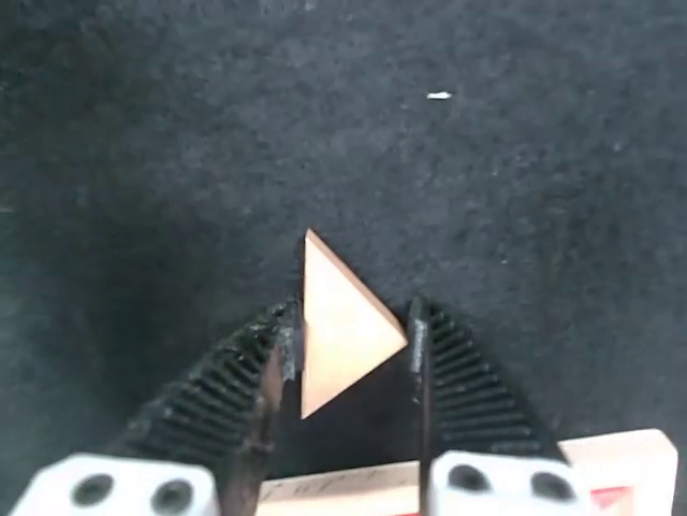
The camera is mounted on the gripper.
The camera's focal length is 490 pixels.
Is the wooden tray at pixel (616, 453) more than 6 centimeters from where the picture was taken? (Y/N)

Y.

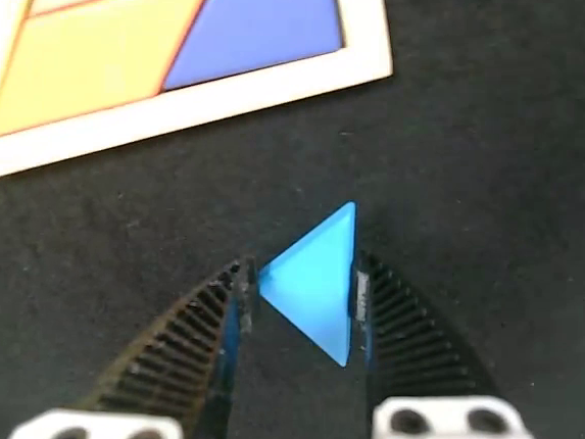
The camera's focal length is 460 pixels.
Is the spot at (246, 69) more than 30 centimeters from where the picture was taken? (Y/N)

N.

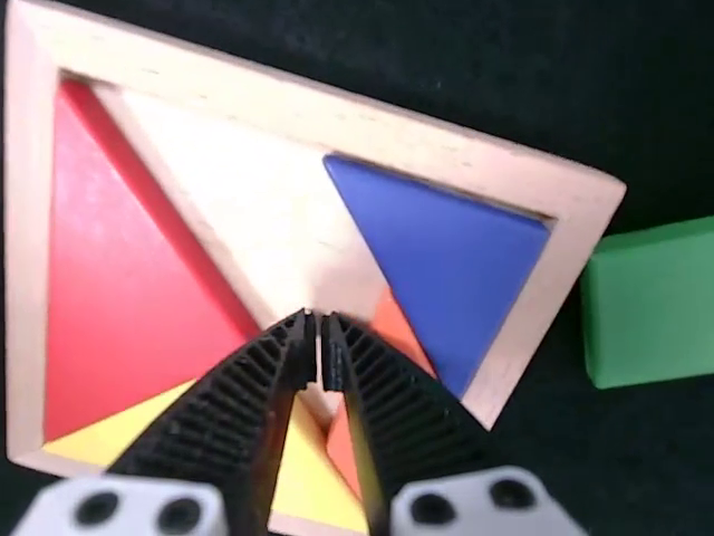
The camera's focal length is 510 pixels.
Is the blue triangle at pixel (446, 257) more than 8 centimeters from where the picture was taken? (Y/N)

Y.

